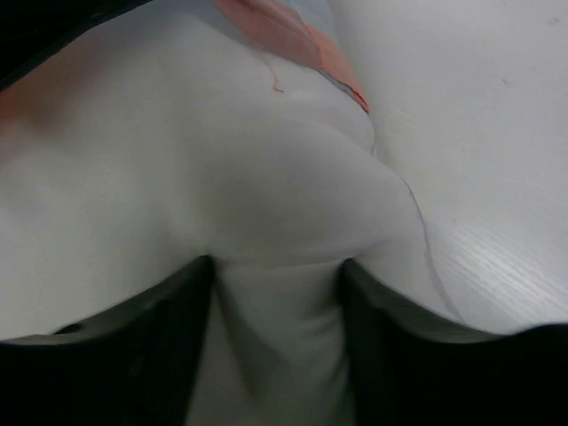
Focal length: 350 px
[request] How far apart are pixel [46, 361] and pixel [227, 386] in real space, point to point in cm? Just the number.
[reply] 10.2
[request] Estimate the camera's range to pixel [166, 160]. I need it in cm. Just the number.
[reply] 16.2
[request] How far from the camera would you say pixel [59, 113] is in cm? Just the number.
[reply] 17.6
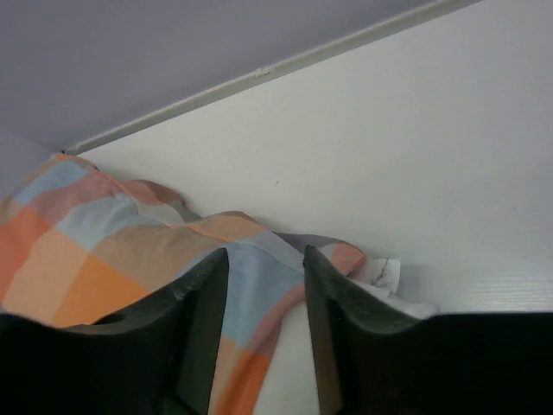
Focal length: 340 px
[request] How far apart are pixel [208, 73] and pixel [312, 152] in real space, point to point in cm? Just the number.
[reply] 26.7
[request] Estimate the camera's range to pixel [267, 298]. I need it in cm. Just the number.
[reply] 28.0
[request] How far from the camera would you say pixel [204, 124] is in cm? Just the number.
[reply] 60.3
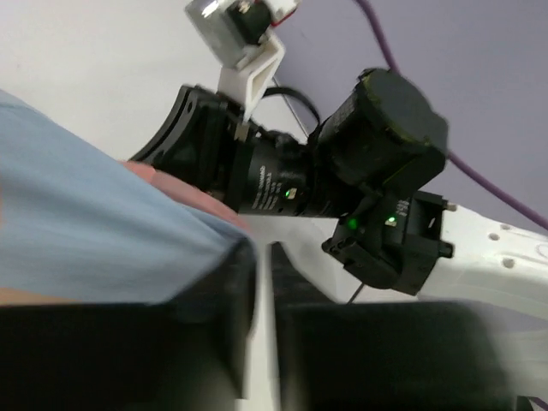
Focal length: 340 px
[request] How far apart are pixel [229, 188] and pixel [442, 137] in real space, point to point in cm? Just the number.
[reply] 13.9
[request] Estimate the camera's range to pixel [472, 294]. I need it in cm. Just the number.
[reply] 26.0
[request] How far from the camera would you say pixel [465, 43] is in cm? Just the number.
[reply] 50.4
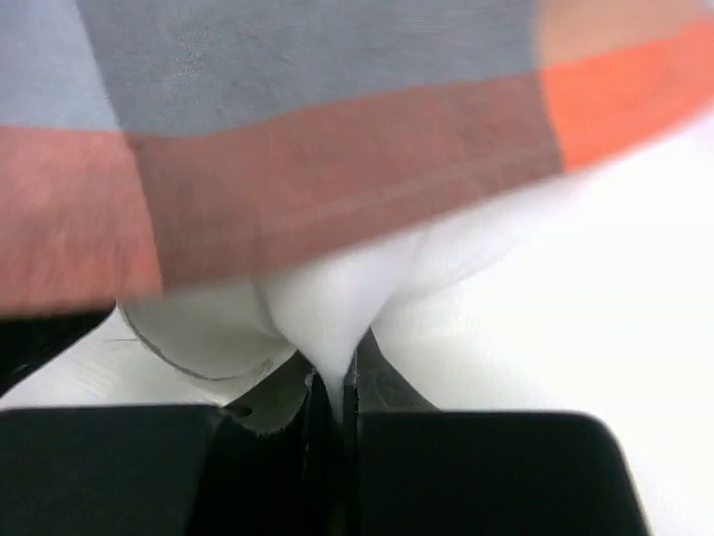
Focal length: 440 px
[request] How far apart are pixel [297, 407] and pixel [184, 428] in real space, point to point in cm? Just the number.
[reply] 4.6
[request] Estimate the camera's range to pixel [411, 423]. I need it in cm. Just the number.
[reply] 3.3
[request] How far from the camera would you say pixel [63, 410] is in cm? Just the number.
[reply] 3.5
